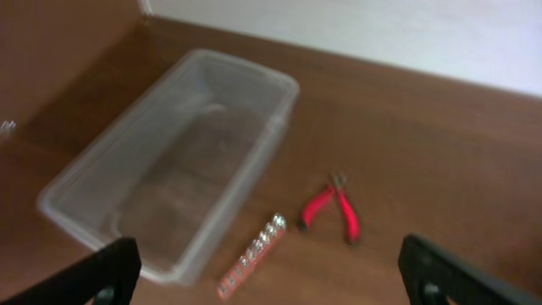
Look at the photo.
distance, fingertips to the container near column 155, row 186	37.8 centimeters
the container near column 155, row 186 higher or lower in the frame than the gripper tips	higher
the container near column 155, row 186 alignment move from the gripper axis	left by 18.1 centimeters and down by 16.2 centimeters
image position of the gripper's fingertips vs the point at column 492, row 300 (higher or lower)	higher
